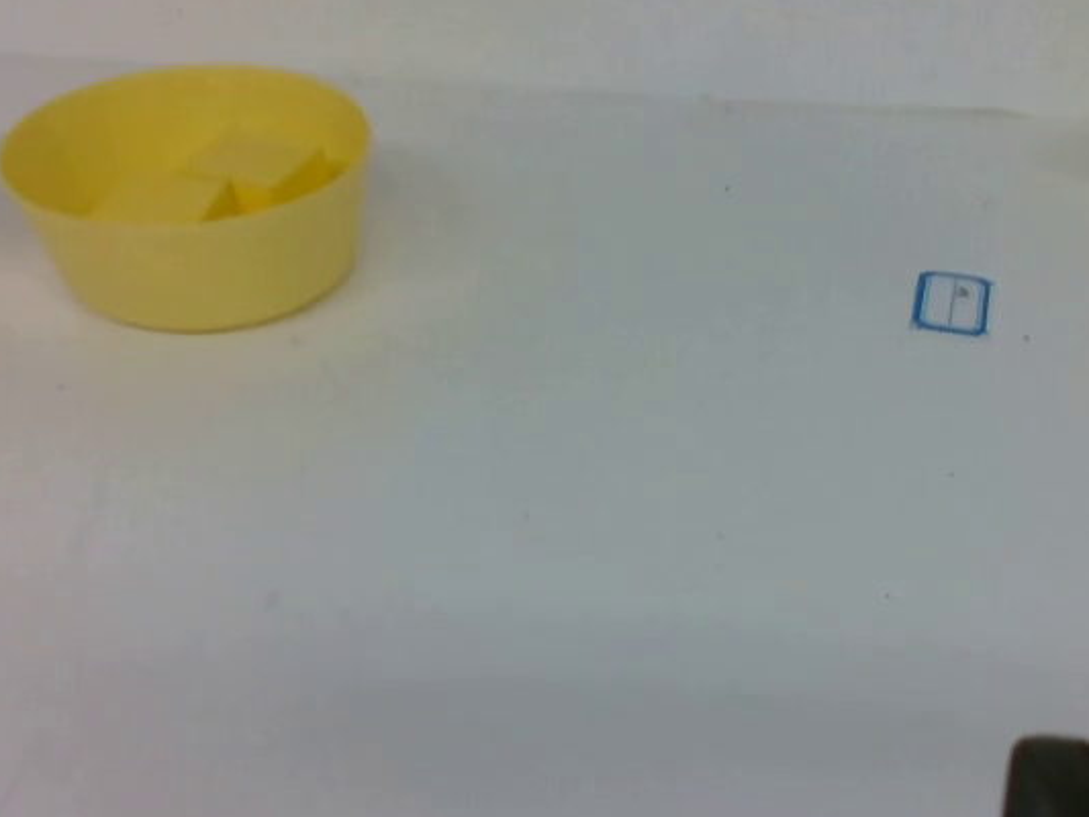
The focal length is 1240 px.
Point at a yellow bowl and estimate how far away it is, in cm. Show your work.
Pixel: (193, 272)
Edge pixels: (17, 199), (362, 199)
Size in the image = 362 - 17 = 345 px
Physical size ≈ 11.4 cm
Depth = focal length × physical size / size in the image = 1240 × 11.4 / 345 = 41.0 cm
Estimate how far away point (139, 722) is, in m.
0.316
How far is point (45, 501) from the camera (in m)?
0.377
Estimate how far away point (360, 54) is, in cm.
60.0
